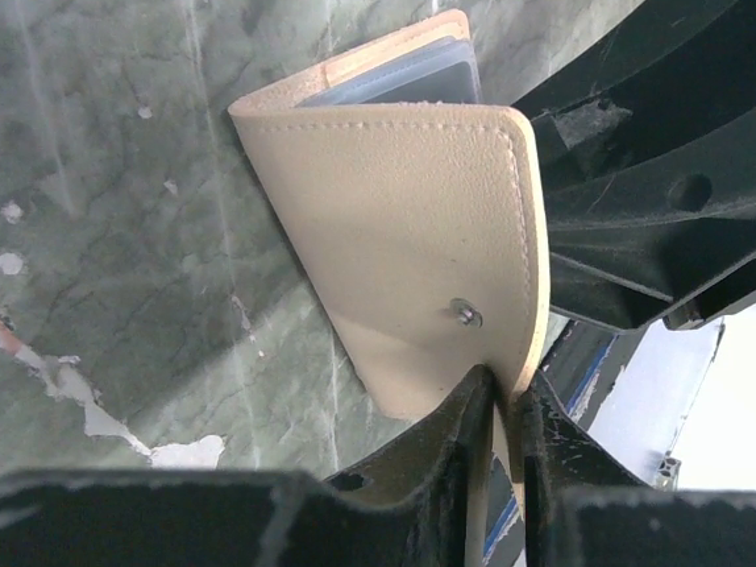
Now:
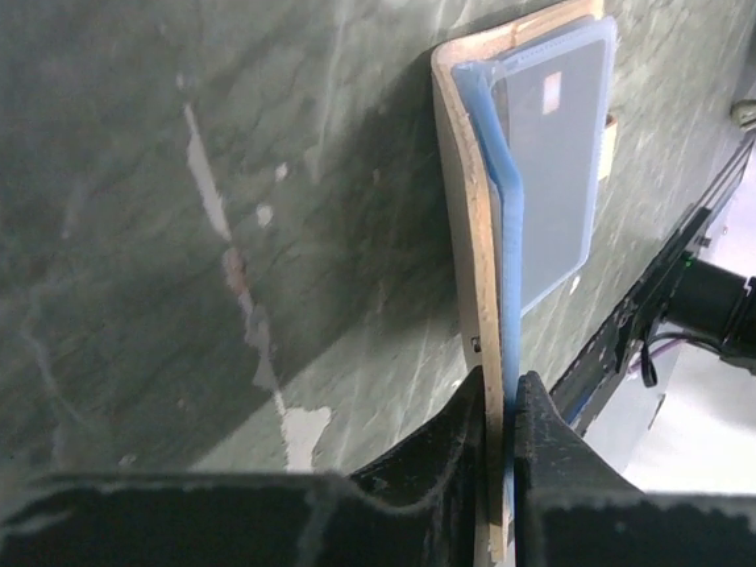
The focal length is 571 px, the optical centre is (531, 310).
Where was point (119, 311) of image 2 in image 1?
out of view
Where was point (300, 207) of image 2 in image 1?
[66, 243]
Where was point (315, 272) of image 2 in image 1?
[124, 306]
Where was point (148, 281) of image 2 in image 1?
out of view
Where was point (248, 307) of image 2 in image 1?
[35, 362]
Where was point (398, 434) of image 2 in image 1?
[334, 440]
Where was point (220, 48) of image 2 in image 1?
out of view
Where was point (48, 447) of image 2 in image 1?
out of view
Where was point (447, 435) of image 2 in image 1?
on the gripper
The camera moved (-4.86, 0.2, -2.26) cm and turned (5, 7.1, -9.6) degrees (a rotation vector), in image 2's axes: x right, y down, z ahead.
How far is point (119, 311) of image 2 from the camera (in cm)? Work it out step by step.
Same point in image 1: out of view, so can't triangulate
Estimated depth ≈ 9.2 cm
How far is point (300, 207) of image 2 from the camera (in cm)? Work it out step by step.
Same point in image 1: (66, 243)
Lens distortion: too large to triangulate
Estimated depth ≈ 11.7 cm
